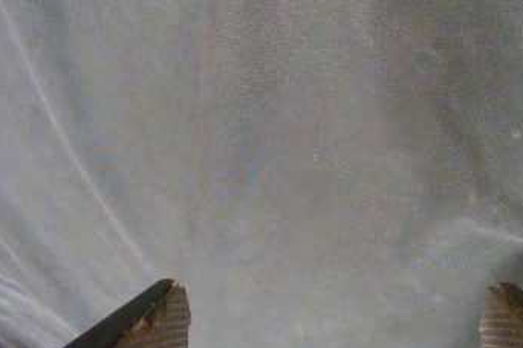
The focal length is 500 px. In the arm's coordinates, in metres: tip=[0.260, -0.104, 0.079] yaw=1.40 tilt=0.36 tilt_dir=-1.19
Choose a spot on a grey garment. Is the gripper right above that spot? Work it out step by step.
Grey garment: at (326, 84)
Where the gripper would land: (417, 86)
Offset right in the picture ~ -0.033 m
Offset up in the picture ~ -0.006 m
Picture right, in the arm's axes = (cos(yaw), sin(yaw)) = (cos(1.40), sin(1.40)) = (0.170, 0.985)
Picture up, in the arm's axes = (-sin(yaw), cos(yaw)) = (-0.985, 0.170)
Move = offset right * picture right + offset up * picture up = -0.033 * (0.170, 0.985) + (-0.006) * (-0.985, 0.170) = (0.000, -0.034) m
Goal = tip + move = (0.260, -0.104) + (0.000, -0.034) = (0.260, -0.138) m
Distance to move = sqrt(0.000**2 + (-0.034)**2) = 0.034 m
Lined up (within 0.02 m)? 0.034 >= 0.02, so no
